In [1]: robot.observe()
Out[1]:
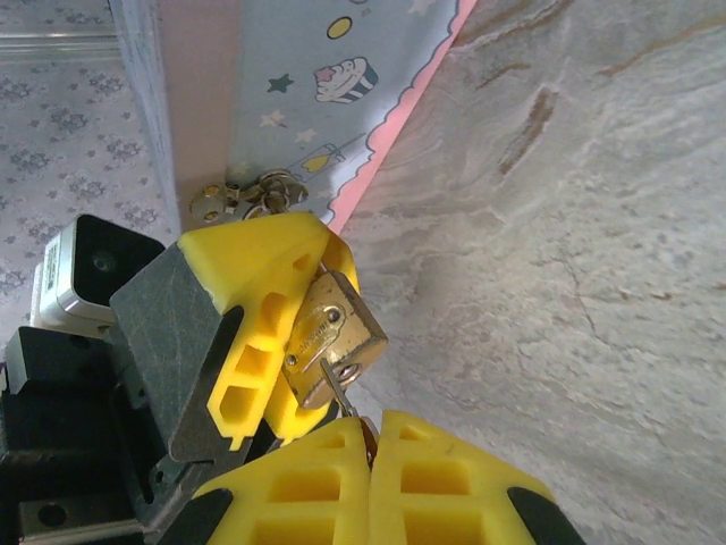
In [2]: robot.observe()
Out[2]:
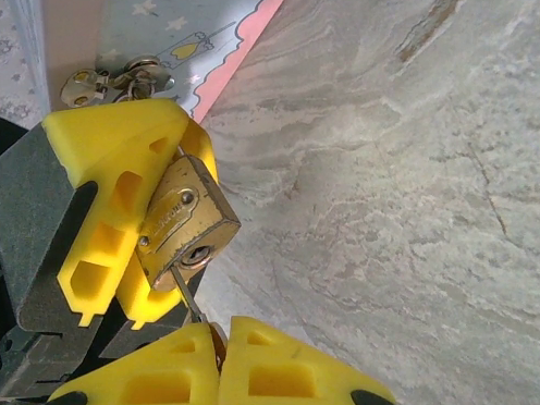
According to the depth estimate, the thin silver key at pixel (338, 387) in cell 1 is 10.9 cm from the camera.
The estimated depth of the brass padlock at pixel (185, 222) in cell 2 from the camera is 11.1 cm.
